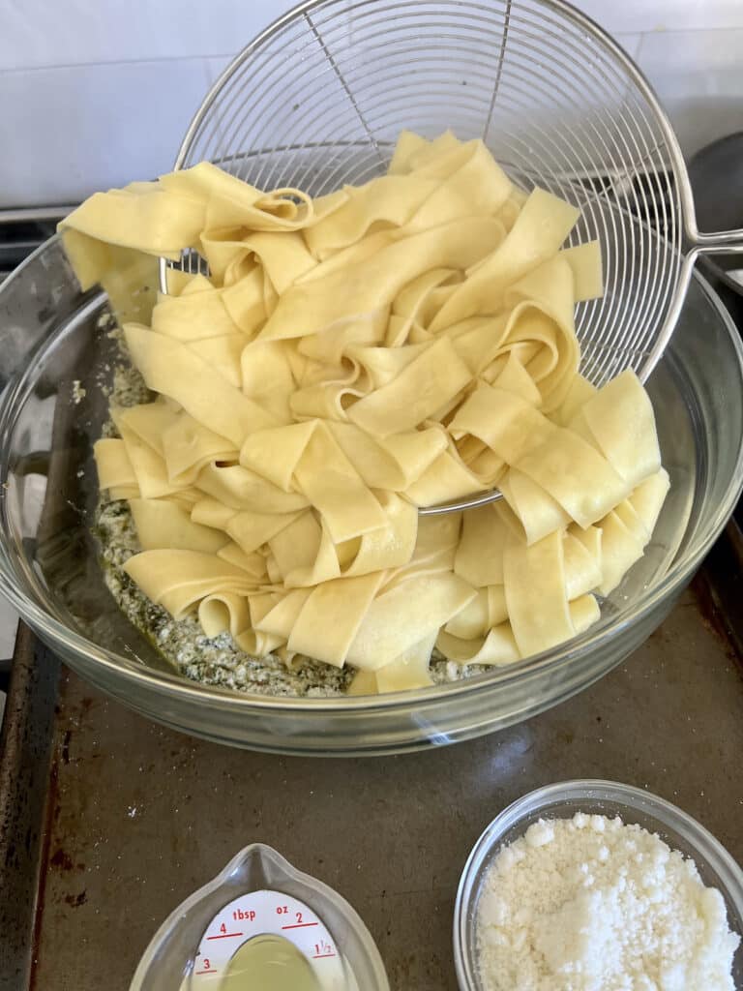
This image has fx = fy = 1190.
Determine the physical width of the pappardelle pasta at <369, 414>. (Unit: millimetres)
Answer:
193
